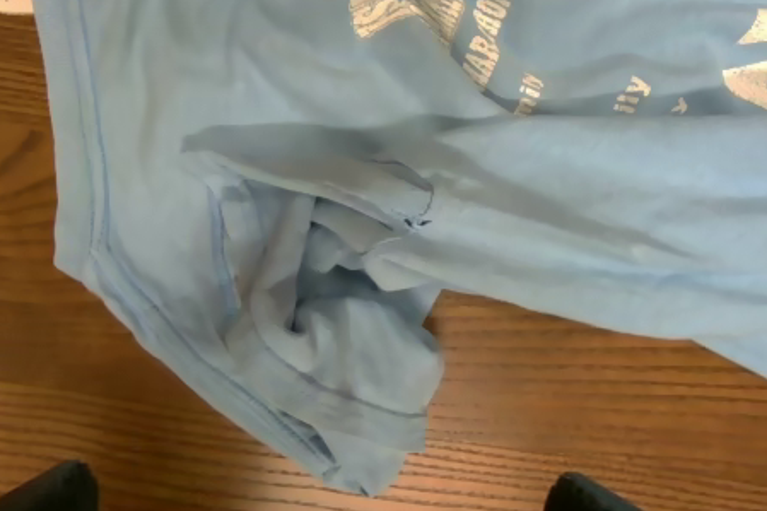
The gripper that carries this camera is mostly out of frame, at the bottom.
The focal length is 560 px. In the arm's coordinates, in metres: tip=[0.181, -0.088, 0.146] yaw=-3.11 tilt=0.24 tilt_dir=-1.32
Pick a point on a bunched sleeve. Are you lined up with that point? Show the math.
Bunched sleeve: pixel (332, 337)
Where the gripper would land: (340, 317)
Error right in the image ~ -0.003 m
Error up in the image ~ -0.006 m
Image right, in the arm's axes = (cos(yaw), sin(yaw)) = (cos(-3.11), sin(-3.11)) = (-1.000, -0.032)
Image up, in the arm's axes = (-sin(yaw), cos(yaw)) = (0.032, -1.000)
Move = error right * image right + error up * image up = -0.003 * (-1.000, -0.032) + (-0.006) * (0.032, -1.000) = (0.003, 0.006) m
New position = tip + move = (0.181, -0.088) + (0.003, 0.006) = (0.184, -0.082) m
Distance to move = sqrt(0.003**2 + 0.006**2) = 0.007 m
Lined up (within 0.02 m)? 0.007 < 0.02, so yes
